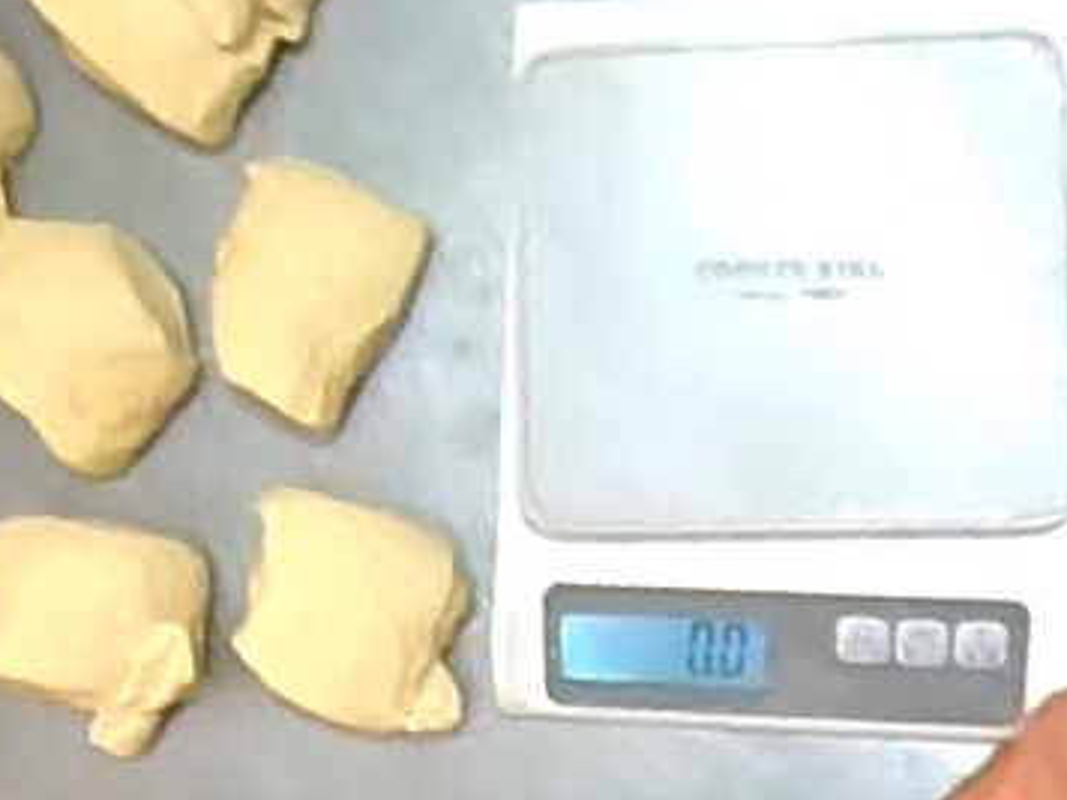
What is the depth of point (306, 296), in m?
0.502
